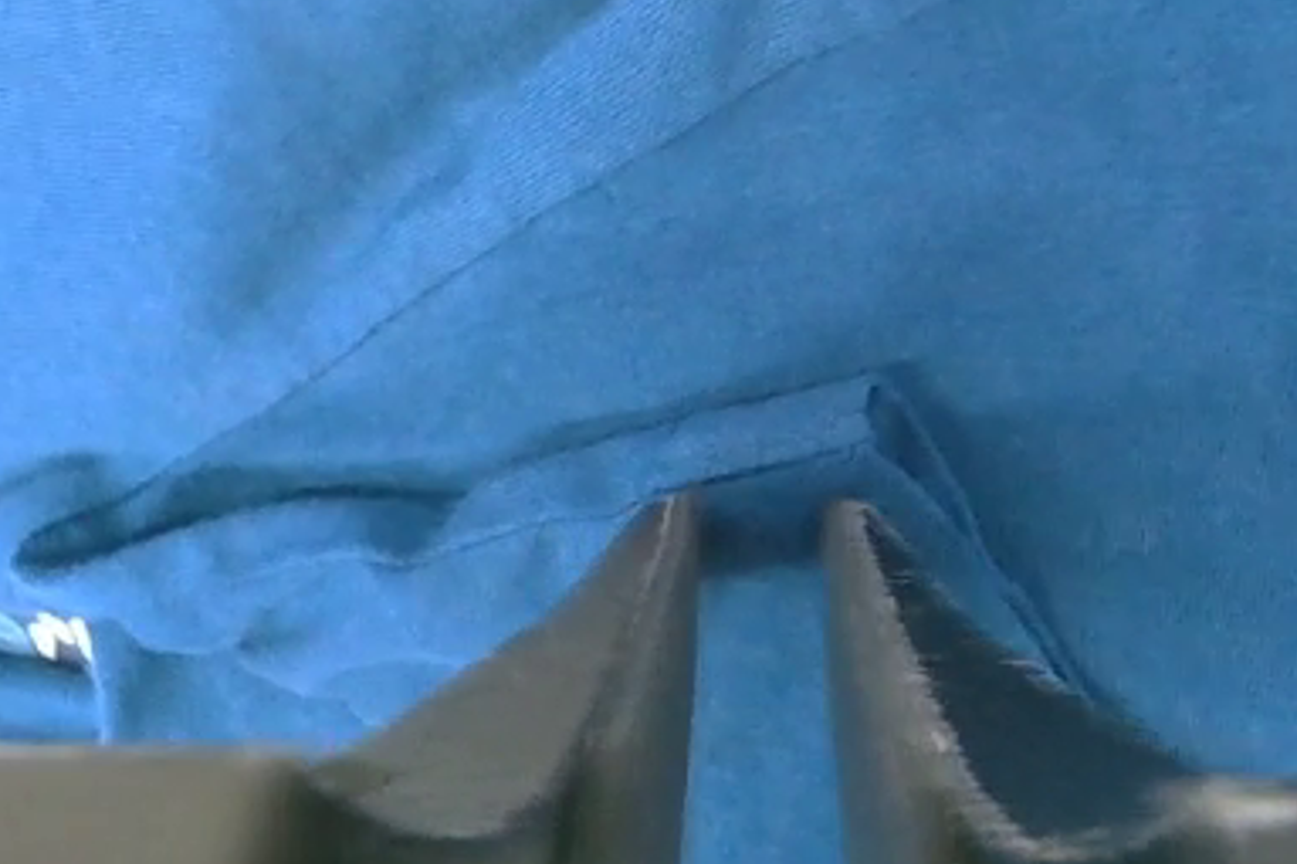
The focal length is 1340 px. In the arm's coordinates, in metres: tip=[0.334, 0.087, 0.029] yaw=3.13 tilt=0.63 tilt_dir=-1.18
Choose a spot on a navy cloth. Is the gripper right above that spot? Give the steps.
Navy cloth: pixel (1122, 62)
Spot straight below the gripper: (767, 517)
Gap right in the picture ≈ 0.035 m
Gap up in the picture ≈ 0.052 m
Picture right, in the arm's axes = (cos(yaw), sin(yaw)) = (cos(3.13), sin(3.13)) = (-1.000, 0.012)
Picture up, in the arm's axes = (-sin(yaw), cos(yaw)) = (-0.012, -1.000)
Move = gap right × picture right + gap up × picture up = 0.035 × (-1.000, 0.012) + 0.052 × (-0.012, -1.000) = (-0.036, -0.052) m
Goal = tip + move = (0.334, 0.087) + (-0.036, -0.052) = (0.298, 0.035) m
Distance to move = √((-0.036)² + (-0.052)²) = 0.063 m
Lined up (within 0.02 m)? 0.063 ≥ 0.02, so no
